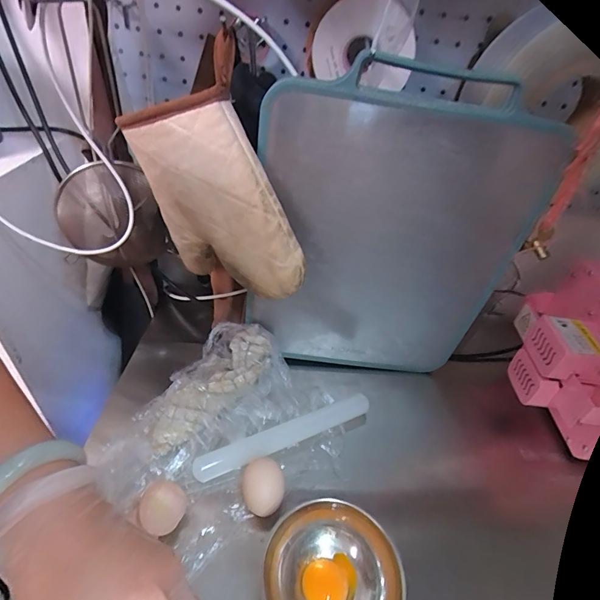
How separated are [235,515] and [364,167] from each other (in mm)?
365

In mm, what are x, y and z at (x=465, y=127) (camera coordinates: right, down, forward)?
(143, -149, 332)

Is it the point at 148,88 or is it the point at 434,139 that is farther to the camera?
the point at 148,88

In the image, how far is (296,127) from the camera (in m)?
0.34

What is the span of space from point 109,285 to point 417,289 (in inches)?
18.88

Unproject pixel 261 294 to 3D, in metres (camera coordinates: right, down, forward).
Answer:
(-0.039, -0.006, 0.392)

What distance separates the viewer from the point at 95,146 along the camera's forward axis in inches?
16.49

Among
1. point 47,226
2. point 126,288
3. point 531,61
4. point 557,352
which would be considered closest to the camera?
point 531,61

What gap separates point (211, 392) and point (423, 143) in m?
0.34

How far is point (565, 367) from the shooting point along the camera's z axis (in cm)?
42.9

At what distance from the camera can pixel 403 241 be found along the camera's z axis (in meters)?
0.42

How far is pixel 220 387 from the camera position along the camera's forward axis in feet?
1.46

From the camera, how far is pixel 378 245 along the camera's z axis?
422 millimetres

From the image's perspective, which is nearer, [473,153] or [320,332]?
[473,153]

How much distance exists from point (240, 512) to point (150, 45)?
549 mm

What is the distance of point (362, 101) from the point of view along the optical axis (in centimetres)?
32.3

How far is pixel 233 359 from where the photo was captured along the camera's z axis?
0.48 meters

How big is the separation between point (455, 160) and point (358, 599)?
0.38 meters

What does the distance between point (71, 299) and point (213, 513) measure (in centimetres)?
39.7

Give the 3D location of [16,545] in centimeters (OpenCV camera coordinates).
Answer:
(-14.6, 12.7, 19.8)

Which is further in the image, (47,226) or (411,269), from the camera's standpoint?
(47,226)

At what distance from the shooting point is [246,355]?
47.5 centimetres

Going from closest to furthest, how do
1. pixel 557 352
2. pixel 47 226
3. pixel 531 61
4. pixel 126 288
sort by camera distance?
pixel 531 61, pixel 557 352, pixel 47 226, pixel 126 288
